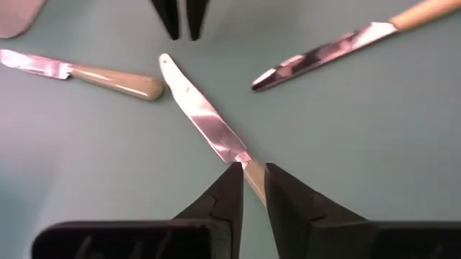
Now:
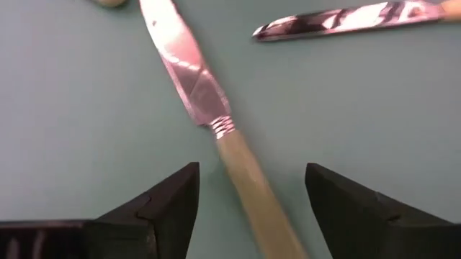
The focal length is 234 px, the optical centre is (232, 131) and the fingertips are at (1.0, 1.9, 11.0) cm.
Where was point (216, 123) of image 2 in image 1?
[238, 158]
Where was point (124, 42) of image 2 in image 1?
[164, 120]
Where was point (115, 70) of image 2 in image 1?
[162, 140]
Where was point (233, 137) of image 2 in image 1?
[253, 166]
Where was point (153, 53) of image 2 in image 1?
[184, 121]
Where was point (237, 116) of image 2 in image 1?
[252, 150]
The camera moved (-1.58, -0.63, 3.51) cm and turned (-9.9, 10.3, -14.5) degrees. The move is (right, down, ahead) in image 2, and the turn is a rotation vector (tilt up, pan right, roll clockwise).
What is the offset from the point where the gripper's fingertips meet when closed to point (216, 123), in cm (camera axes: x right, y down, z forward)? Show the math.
In image 1: (238, 158)
Lens distortion: small
Without the rotation = (238, 158) rotated by (9.9, -10.3, 14.5) degrees = (194, 113)
Parallax in x = 194 - 216 = -22 px
Pixels from centre = 194 - 232 = -38 px
Depth = (focal length * move right - pixels from centre * move ahead) / parallax = (234 * (-1.58) - (-38) * 3.51) / (-22) = (-369.72 - (-133.38)) / (-22) = -236.34 / (-22) = 10.7 cm
Right of the camera = (x - centre x) * depth / focal length = (216 - 232) * 10.7 / 234 = -0.7 cm
Down from the camera = (y - centre y) * depth / focal length = (123 - 131) * 10.7 / 234 = -0.4 cm
From the fingertips = (right, down, depth) - fingertips = (-0.7, -0.4, 10.7) - (1.0, 1.9, 11.0) = (-1.7, -2.3, -0.3) cm
Between the fingers? no
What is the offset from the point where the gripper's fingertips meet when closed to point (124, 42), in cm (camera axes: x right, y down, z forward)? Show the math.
In image 1: (164, 120)
Lens distortion: small
Without the rotation = (164, 120) rotated by (9.9, -10.3, 14.5) degrees = (124, 52)
Parallax in y = 52 - 42 = 10 px
Pixels from centre = 52 - 131 = -79 px
Depth = (focal length * move down - pixels from centre * move ahead) / parallax = (234 * (-0.63) - (-79) * 3.51) / 10 = (-147.42 - (-277.29)) / 10 = 129.87 / 10 = 13.0 cm
Right of the camera = (x - centre x) * depth / focal length = (124 - 232) * 13.0 / 234 = -6.0 cm
Down from the camera = (y - centre y) * depth / focal length = (42 - 131) * 13.0 / 234 = -4.9 cm
From the fingertips = (right, down, depth) - fingertips = (-6.0, -4.9, 13.0) - (1.0, 1.9, 11.0) = (-7.0, -6.8, 2.0) cm
Between the fingers? no
